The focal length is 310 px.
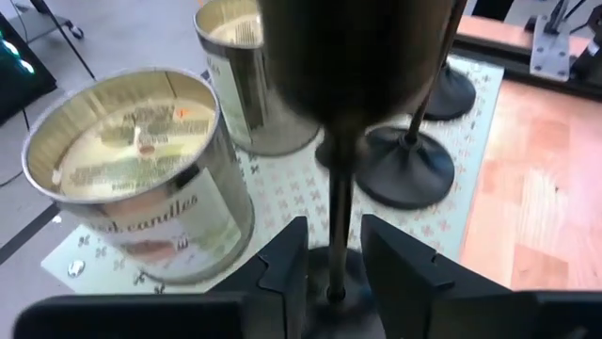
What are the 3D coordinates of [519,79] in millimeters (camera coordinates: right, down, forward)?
(306, -132, 426)

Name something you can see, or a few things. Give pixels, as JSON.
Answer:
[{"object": "thin stem", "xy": [340, 212]}]

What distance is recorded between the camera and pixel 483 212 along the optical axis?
31.9cm

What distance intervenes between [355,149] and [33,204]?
162.3 centimetres

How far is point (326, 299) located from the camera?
0.128 metres

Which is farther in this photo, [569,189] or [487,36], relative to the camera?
[487,36]

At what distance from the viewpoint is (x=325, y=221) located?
6.82 inches

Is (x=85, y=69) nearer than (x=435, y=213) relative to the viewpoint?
No

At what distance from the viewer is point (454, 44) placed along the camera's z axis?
0.478 meters

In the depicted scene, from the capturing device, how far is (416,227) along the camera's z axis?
16.9 centimetres

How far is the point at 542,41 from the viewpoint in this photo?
0.449 metres

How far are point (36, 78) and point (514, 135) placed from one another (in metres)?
2.218

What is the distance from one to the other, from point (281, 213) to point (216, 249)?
54 mm

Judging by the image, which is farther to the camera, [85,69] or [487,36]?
[85,69]

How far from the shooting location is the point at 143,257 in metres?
0.119

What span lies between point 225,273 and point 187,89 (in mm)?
91

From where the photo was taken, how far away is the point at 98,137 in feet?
0.379

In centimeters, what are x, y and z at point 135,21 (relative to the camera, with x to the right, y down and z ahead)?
(-112.7, -102.0, 202.8)
